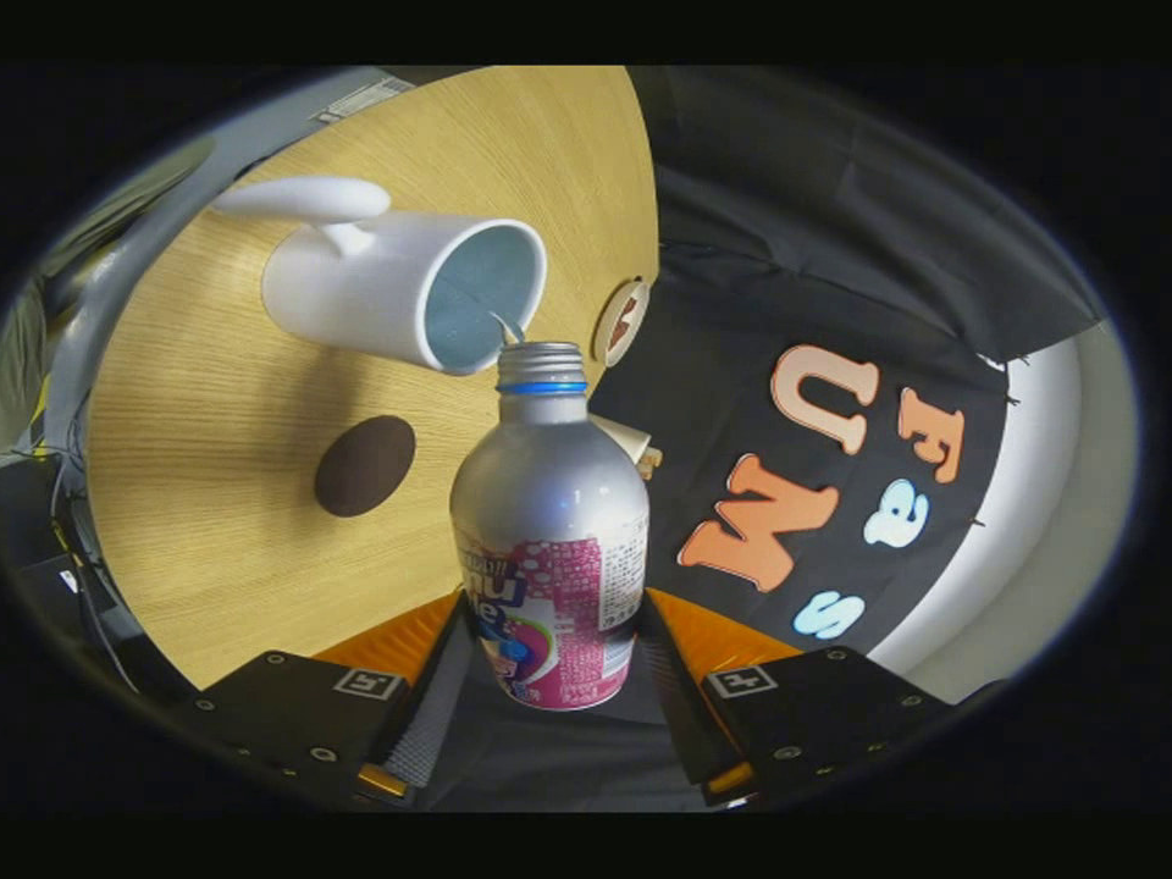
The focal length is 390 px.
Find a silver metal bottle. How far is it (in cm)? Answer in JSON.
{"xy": [553, 525], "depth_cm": 10.7}
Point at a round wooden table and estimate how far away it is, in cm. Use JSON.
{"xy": [242, 513], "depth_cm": 16.6}
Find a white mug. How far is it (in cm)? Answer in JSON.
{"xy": [401, 287], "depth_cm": 11.8}
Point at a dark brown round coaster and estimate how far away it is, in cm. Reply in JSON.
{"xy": [364, 465], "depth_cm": 26.0}
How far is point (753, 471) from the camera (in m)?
0.798
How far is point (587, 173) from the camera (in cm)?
32.5
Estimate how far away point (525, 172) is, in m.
0.244
